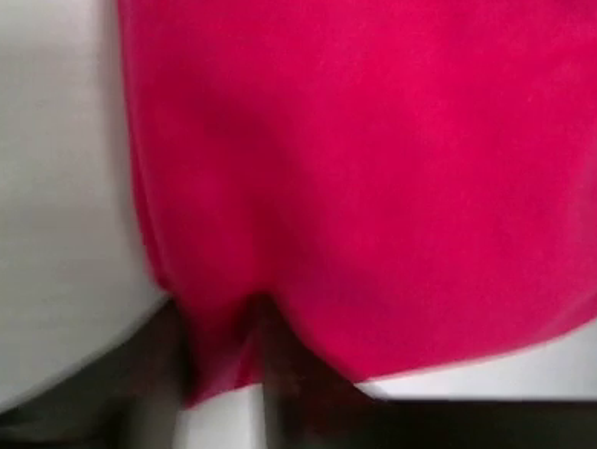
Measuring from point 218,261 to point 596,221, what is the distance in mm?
114

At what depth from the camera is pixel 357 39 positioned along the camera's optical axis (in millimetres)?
132

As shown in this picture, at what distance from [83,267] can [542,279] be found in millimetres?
128

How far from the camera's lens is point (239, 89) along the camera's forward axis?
12.5 centimetres

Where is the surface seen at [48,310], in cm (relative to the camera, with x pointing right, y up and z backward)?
(-5.7, -2.0, -13.2)

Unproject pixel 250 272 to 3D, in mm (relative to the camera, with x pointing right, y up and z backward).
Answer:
(-12, -12, -146)

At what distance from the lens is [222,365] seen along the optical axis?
0.152 metres

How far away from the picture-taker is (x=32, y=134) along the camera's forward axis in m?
0.115

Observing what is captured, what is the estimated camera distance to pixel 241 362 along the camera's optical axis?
0.511 ft

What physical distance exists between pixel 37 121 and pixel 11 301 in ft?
0.136

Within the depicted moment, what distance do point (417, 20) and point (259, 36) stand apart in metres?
0.037

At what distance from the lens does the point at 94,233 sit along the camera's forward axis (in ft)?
0.424

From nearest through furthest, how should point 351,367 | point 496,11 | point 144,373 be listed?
1. point 351,367
2. point 144,373
3. point 496,11

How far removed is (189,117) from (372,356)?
91 millimetres

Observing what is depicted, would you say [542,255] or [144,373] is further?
[542,255]

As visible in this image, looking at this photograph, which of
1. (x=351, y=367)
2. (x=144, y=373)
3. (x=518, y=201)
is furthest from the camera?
(x=518, y=201)

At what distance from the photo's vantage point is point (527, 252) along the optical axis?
6.84 inches

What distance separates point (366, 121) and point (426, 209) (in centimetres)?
3.1

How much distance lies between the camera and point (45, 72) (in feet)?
0.364

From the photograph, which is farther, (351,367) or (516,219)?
(516,219)

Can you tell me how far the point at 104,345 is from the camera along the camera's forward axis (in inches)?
4.06

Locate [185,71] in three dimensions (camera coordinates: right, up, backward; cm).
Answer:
(-2.3, 3.1, -12.0)

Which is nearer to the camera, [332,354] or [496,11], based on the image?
[332,354]
